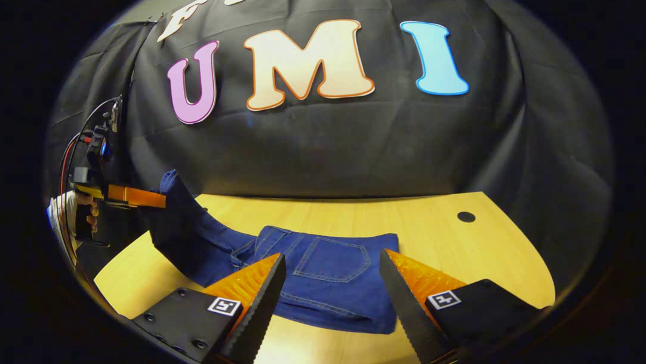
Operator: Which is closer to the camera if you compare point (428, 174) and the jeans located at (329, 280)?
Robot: jeans located at (329, 280)
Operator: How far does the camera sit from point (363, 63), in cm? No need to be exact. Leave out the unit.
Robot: 42
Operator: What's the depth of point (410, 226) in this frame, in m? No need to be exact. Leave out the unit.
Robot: 0.44
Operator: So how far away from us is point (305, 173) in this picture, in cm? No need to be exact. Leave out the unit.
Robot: 61
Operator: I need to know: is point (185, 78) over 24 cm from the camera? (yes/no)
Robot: yes
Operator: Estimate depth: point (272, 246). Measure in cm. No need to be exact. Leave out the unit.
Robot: 38
